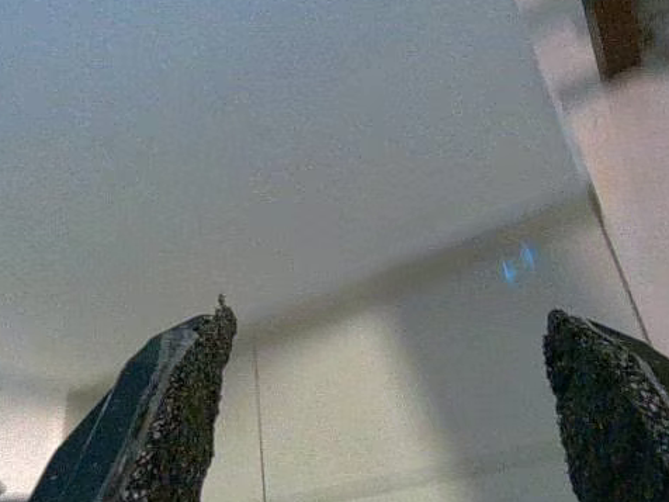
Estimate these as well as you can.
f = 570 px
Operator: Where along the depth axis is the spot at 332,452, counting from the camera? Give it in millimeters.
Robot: About 856 millimeters
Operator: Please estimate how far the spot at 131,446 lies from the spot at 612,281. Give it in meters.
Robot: About 0.797 meters
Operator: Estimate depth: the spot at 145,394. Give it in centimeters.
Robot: About 8.1 centimeters
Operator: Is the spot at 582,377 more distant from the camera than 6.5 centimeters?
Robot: Yes
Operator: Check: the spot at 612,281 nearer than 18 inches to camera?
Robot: No
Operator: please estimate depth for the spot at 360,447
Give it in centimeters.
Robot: About 83.9 centimeters
